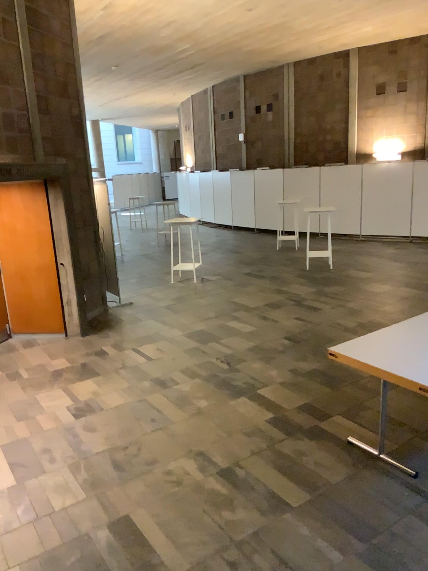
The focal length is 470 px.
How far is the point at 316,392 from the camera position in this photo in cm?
434

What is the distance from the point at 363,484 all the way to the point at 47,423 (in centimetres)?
260

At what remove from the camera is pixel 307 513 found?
289 centimetres

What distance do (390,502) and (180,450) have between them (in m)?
1.50

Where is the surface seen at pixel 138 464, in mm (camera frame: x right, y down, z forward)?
(-547, 1349, 3449)

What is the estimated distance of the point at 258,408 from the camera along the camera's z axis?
4.14 meters

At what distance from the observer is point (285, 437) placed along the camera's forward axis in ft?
12.1

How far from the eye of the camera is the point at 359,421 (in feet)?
12.6

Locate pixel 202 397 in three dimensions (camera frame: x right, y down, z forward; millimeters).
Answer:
(-95, 1099, 4406)

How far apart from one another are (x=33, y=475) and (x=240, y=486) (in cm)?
148

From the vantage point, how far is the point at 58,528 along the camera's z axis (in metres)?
2.87

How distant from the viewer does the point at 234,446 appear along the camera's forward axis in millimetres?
3611

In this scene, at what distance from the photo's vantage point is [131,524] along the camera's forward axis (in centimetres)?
288

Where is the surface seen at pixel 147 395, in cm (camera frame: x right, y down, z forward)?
(-63, 110, 451)

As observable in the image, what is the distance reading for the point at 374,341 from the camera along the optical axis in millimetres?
3600
